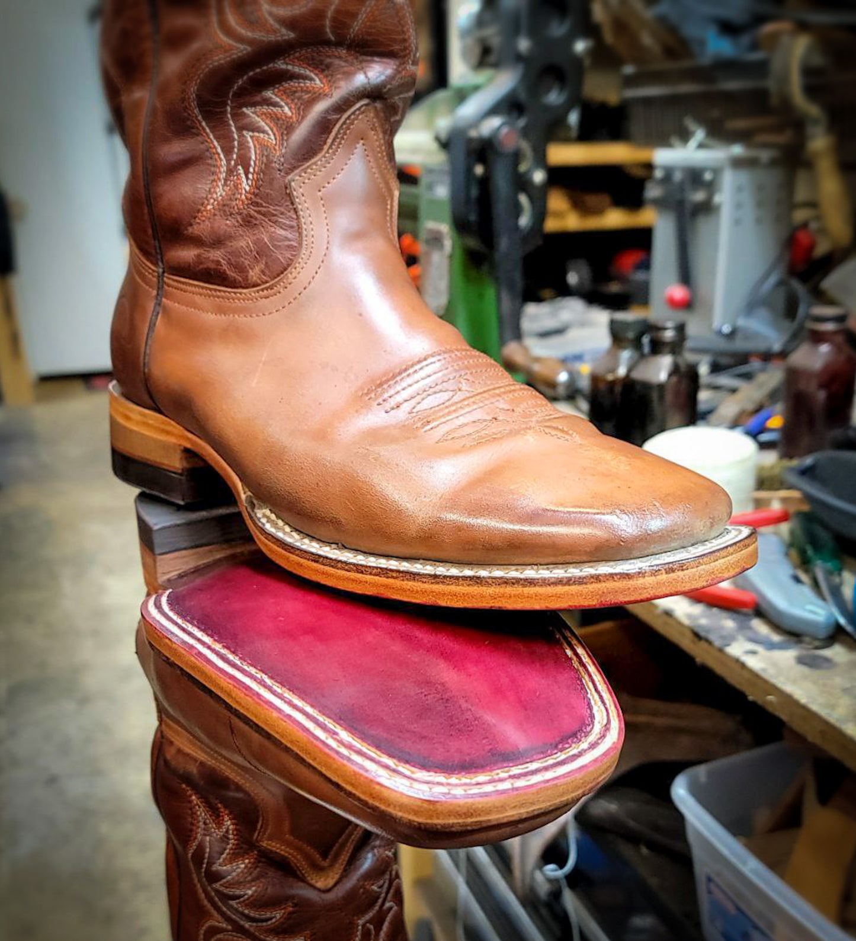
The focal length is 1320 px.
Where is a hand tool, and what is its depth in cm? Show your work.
Position in the image: (785, 592)
Endpoints: (758, 534), (822, 639)
Apparent size = √((822 - 758)² + (639 - 534)²) = 123 px
Actual size ≈ 8.9 cm
Distance from the camera = focal length × actual size / apparent size = 1320 × 8.9 / 123 = 95.5 cm
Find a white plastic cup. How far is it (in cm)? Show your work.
Position in the image: (713, 458)
Endpoints: (660, 432), (754, 479)
Apparent size = √((754 - 660)² + (479 - 432)²) = 105 px
Actual size ≈ 8.6 cm
Distance from the camera = focal length × actual size / apparent size = 1320 × 8.6 / 105 = 108.1 cm
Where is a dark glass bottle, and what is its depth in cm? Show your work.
Position in the image: (661, 385)
Endpoints: (643, 443), (675, 320)
Apparent size = √((675 - 643)² + (443 - 320)²) = 127 px
Actual size ≈ 11.8 cm
Distance from the camera = focal length × actual size / apparent size = 1320 × 11.8 / 127 = 122.6 cm
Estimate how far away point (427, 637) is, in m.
0.726
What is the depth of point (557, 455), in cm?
72.3
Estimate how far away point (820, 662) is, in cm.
90.2
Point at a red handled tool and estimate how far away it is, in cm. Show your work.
Position in the image: (740, 593)
Endpoints: (718, 607), (769, 508)
Apparent size = √((769 - 718)² + (607 - 508)²) = 111 px
Actual size ≈ 8.3 cm
Distance from the camera = focal length × actual size / apparent size = 1320 × 8.3 / 111 = 98.7 cm
